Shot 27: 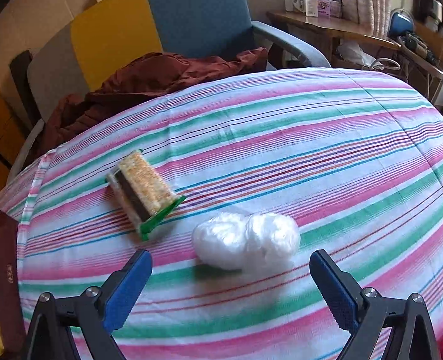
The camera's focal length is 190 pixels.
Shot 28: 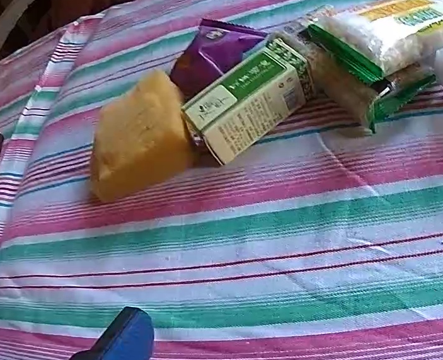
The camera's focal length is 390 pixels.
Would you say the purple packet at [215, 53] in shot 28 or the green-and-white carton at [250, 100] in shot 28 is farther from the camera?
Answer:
the purple packet
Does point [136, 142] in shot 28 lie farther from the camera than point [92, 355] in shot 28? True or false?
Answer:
true
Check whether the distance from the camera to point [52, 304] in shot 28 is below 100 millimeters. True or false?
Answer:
false
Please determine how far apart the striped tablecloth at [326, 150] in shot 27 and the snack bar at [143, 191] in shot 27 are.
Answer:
193 millimeters
